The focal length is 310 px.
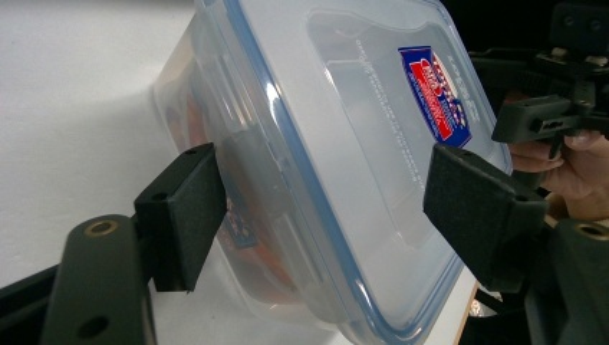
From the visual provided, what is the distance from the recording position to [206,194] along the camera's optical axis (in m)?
0.083

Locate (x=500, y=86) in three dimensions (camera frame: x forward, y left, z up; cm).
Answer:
(24.3, -15.4, 6.7)

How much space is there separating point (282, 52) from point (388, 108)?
0.150 ft

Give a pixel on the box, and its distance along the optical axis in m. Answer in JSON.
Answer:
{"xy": [345, 108], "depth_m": 0.096}

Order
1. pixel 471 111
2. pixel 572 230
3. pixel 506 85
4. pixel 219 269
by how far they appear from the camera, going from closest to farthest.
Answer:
pixel 572 230
pixel 219 269
pixel 471 111
pixel 506 85

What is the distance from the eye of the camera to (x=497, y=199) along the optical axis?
72 mm

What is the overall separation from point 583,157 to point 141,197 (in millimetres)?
285

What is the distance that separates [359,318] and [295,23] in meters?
0.083

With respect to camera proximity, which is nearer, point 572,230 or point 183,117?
point 572,230

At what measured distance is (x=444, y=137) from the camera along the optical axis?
0.441 feet

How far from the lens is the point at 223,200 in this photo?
0.314 feet

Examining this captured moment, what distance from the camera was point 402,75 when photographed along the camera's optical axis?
4.94 inches

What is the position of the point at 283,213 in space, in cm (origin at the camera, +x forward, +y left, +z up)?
(8.1, 0.5, -1.1)

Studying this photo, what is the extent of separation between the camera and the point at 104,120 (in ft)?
0.365

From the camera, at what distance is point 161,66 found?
13.3 centimetres

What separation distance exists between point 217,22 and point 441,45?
0.458ft

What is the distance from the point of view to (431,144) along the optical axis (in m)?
0.125
